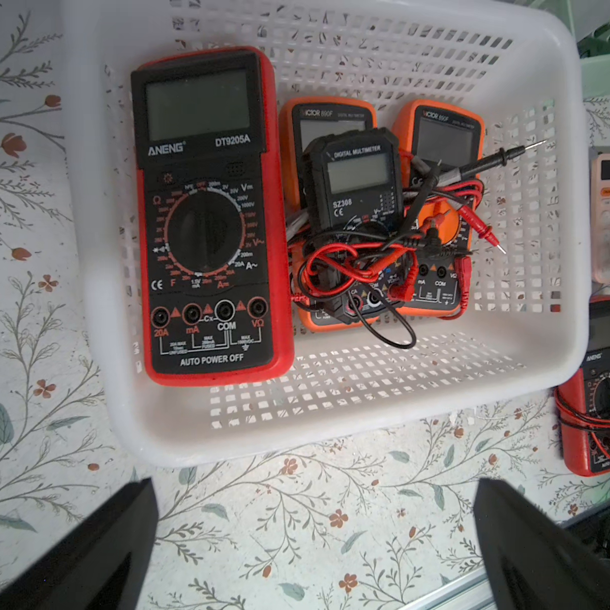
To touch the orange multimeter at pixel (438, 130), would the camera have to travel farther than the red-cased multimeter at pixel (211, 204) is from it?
Yes.
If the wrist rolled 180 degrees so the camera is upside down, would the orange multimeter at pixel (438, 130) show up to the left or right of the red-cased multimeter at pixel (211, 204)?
Left.
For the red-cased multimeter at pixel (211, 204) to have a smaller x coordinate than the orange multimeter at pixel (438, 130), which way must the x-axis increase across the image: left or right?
Right.
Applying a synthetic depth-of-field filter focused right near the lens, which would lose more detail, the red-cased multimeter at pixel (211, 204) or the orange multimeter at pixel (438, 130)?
The orange multimeter.
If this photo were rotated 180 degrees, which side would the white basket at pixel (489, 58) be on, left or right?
Left.
